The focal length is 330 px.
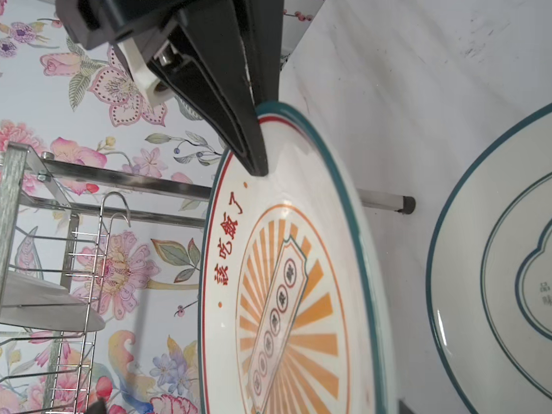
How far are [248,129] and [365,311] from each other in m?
0.100

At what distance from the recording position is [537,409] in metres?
0.208

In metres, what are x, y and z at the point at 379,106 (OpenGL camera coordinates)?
(0.117, 0.107, -0.402)

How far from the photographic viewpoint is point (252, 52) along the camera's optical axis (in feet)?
0.482

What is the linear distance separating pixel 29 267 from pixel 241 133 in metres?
0.560

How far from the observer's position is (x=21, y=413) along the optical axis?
0.467 metres

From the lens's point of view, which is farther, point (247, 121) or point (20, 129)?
point (20, 129)

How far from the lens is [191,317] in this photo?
0.616 meters

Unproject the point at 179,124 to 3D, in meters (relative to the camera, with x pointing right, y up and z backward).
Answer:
(-0.207, 0.161, -0.699)

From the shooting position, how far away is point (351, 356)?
0.107 meters

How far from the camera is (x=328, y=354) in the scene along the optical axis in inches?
4.73

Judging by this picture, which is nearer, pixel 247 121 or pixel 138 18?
pixel 138 18

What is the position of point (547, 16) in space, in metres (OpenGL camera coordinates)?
(0.180, 0.117, -0.248)

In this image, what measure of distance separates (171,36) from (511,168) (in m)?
0.233

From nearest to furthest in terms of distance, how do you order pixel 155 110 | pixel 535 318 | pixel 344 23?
pixel 535 318 → pixel 344 23 → pixel 155 110

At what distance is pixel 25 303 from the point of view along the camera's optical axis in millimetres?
227

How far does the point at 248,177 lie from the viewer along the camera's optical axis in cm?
19.2

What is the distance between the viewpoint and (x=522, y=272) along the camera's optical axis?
23.1 centimetres

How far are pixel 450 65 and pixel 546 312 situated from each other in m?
0.204

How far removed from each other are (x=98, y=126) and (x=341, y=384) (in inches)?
26.22

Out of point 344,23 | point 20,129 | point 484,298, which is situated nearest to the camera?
point 484,298

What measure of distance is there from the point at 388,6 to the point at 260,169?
342 millimetres

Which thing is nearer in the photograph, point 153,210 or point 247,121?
point 247,121
